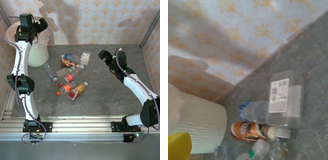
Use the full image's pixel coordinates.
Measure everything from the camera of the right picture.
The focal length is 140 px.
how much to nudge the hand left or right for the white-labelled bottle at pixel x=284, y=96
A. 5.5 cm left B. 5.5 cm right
B
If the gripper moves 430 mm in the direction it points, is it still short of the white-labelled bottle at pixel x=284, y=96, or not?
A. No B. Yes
A
